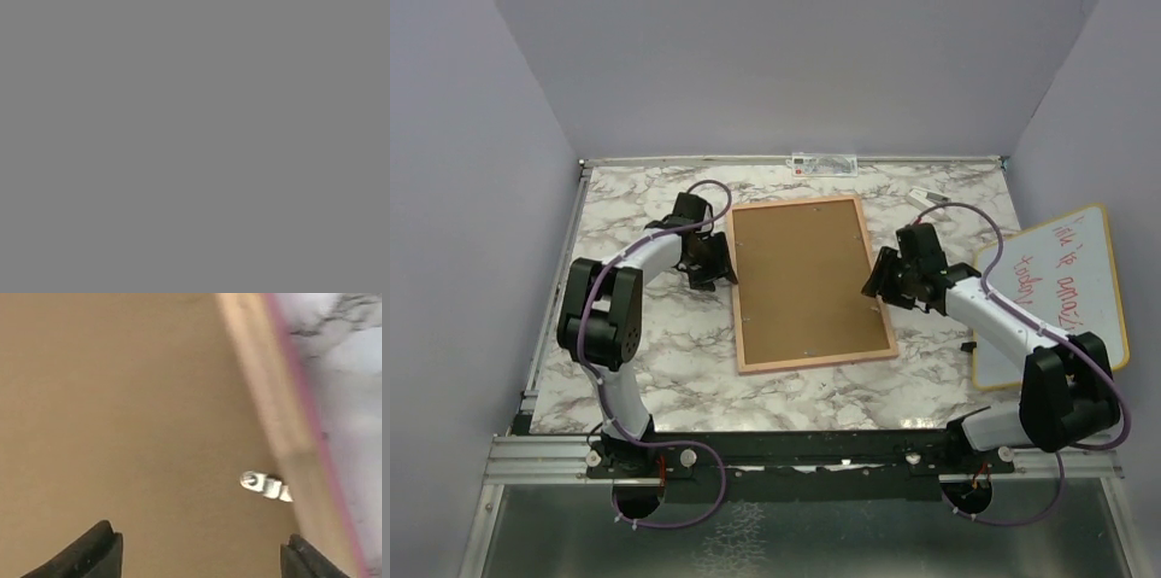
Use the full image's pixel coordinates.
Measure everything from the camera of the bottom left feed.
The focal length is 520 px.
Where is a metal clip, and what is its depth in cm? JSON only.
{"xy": [266, 484], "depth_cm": 21.5}
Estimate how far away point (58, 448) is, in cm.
24.4
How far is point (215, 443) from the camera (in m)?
0.22
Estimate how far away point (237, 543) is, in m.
0.23
